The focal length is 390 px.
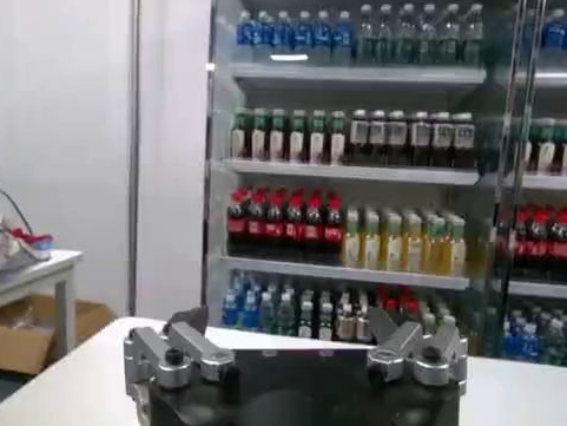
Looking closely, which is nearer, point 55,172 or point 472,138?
point 472,138

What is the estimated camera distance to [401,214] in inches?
58.51

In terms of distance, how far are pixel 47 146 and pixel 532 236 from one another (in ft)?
7.815

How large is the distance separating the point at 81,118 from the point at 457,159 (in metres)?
1.918

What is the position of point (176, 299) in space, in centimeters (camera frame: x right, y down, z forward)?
(-60.5, 48.5, 215.5)

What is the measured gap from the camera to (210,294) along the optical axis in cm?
139.7

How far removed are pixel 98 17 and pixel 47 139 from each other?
2.411 ft

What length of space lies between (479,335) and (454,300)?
0.564ft

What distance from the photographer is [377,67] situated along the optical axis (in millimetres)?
1409

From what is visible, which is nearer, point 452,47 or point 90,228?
point 452,47

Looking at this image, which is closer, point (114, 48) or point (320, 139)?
point (320, 139)

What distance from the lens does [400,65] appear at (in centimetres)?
141.2

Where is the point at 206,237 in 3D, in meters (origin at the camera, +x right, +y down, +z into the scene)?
(-0.270, 0.088, 1.354)

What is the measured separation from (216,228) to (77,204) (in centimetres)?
120.2

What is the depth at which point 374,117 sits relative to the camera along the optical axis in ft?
4.603

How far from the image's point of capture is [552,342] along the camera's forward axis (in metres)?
1.338

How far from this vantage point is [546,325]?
1359 millimetres

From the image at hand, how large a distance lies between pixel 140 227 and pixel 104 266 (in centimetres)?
32.8

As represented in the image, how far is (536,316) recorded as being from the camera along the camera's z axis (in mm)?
1419

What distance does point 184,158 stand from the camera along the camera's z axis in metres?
2.078

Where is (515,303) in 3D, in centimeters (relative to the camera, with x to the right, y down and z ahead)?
(89.2, 35.0, 152.0)
